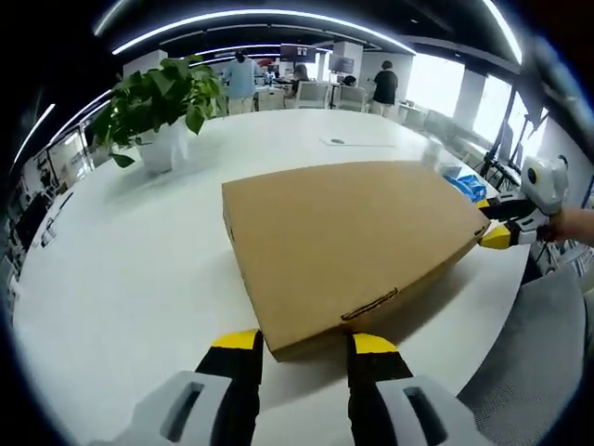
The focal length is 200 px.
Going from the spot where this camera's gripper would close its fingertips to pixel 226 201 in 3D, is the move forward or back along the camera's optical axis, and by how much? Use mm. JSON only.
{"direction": "forward", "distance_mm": 26}

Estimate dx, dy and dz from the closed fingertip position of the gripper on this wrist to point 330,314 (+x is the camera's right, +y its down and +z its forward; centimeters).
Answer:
(1.5, -1.3, -2.9)

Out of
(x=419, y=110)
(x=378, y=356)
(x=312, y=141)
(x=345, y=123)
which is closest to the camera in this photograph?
(x=378, y=356)

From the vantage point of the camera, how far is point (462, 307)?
19.1 centimetres

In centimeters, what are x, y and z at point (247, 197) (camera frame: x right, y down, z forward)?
(-4.8, -3.6, 15.2)

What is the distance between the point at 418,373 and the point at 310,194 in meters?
0.205

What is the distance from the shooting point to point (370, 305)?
0.101 metres

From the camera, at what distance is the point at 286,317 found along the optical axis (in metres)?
0.093

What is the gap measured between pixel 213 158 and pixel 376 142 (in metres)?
0.508

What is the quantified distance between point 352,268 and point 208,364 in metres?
0.093

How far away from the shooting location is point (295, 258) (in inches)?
4.57

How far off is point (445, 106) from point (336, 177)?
505.4 centimetres

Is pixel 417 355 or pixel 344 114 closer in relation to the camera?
pixel 417 355

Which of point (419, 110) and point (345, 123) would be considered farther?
point (419, 110)

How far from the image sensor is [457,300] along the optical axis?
0.651 ft

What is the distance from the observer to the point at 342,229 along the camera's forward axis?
0.135 meters

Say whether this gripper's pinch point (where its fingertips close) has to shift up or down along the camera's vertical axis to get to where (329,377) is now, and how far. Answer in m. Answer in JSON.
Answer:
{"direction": "down", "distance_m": 0.071}

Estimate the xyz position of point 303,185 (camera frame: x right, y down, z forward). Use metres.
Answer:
(-0.002, -0.049, 0.166)

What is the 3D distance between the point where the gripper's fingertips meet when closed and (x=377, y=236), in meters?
0.076

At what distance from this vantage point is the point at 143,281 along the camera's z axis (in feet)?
0.617

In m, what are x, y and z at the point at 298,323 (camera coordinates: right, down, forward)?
(-0.004, 0.040, 0.091)

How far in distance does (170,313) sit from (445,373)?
0.312 meters

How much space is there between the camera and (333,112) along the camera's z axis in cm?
87.5

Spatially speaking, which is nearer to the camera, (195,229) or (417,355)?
(417,355)

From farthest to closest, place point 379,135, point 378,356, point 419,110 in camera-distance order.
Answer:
point 419,110, point 379,135, point 378,356

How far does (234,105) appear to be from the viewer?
2.011m

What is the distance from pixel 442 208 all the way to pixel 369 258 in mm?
123
